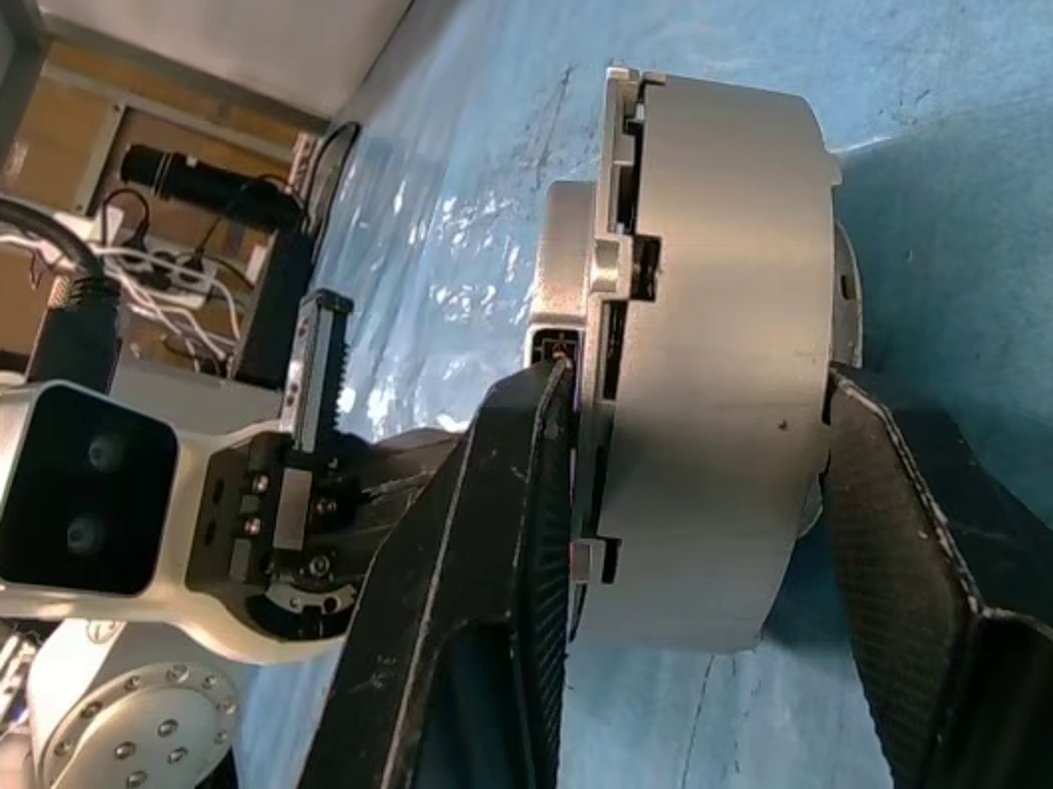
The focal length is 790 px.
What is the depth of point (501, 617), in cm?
6.1
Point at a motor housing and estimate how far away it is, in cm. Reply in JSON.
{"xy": [720, 332], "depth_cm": 9.1}
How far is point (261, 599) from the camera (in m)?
0.207
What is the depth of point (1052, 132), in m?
0.114
